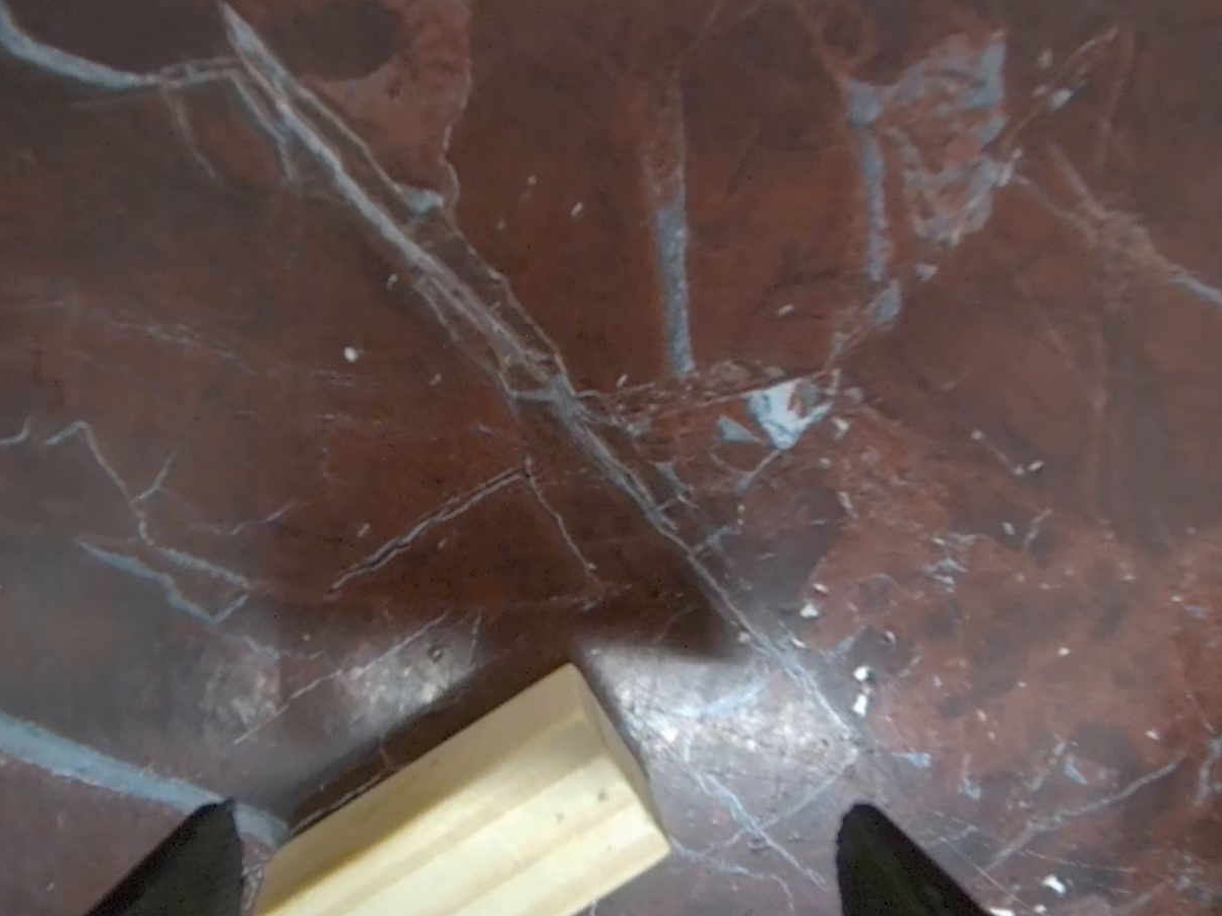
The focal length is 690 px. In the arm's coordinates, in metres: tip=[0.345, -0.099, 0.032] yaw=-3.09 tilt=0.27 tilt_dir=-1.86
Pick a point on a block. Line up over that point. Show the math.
Block: pixel (513, 824)
Spot straight below the gripper: (535, 806)
Error right in the picture: about -0.003 m
Error up in the picture: about -0.003 m
Picture right, in the arm's axes = (cos(yaw), sin(yaw)) = (cos(-3.09), sin(-3.09)) = (-0.999, -0.052)
Picture up, in the arm's axes = (-sin(yaw), cos(yaw)) = (0.052, -0.999)
Move = error right * picture right + error up * picture up = -0.003 * (-0.999, -0.052) + (-0.003) * (0.052, -0.999) = (0.003, 0.003) m
Goal = tip + move = (0.345, -0.099) + (0.003, 0.003) = (0.348, -0.096) m
Distance to move = sqrt(0.003^2 + 0.003^2) = 0.004 m
Lined up already (within 0.02 m)? 0.004 < 0.02, so yes
